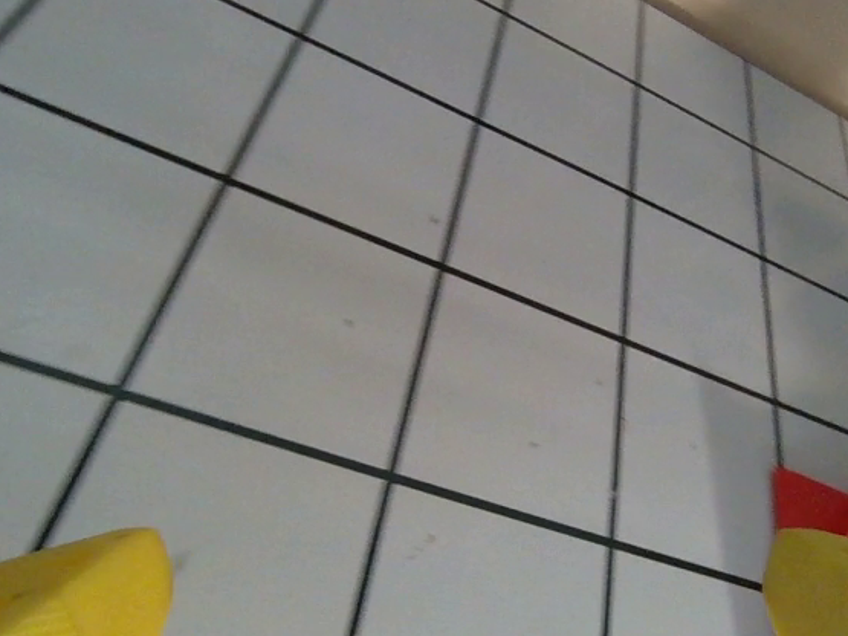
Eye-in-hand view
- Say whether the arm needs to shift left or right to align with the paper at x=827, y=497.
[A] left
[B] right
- [B]
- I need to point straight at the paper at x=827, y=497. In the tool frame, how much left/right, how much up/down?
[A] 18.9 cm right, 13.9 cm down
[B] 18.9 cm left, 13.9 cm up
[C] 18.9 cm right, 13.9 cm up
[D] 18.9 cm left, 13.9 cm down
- [A]
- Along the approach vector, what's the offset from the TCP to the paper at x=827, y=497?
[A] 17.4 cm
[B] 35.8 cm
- [A]
